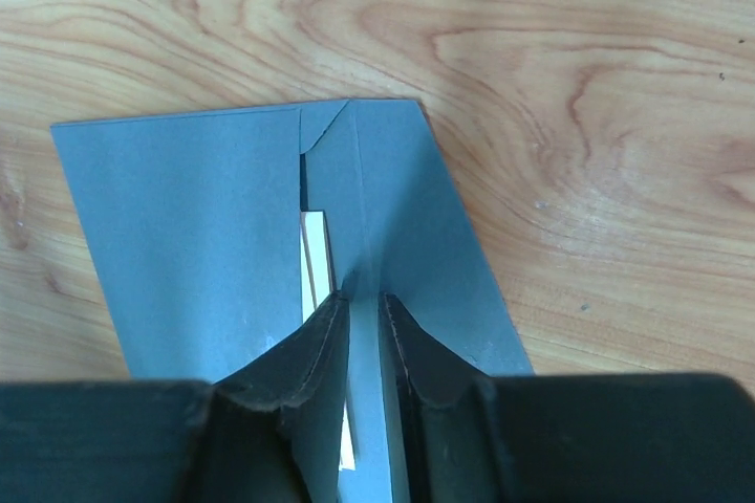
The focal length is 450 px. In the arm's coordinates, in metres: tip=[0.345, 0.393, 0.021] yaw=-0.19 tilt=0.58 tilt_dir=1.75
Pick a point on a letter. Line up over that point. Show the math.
Letter: at (317, 263)
Spot straight below the gripper: (352, 299)
Error right in the picture ≈ -0.012 m
Error up in the picture ≈ 0.013 m
Picture right, in the arm's axes = (cos(yaw), sin(yaw)) = (cos(-0.19), sin(-0.19)) = (0.982, -0.189)
Picture up, in the arm's axes = (-sin(yaw), cos(yaw)) = (0.189, 0.982)
Move = error right * picture right + error up * picture up = -0.012 * (0.982, -0.189) + 0.013 * (0.189, 0.982) = (-0.009, 0.015) m
Goal = tip + move = (0.345, 0.393) + (-0.009, 0.015) = (0.336, 0.408) m
Length of the move = sqrt((-0.009)^2 + 0.015^2) = 0.017 m
Lined up already (within 0.02 m)? 0.017 < 0.02, so yes
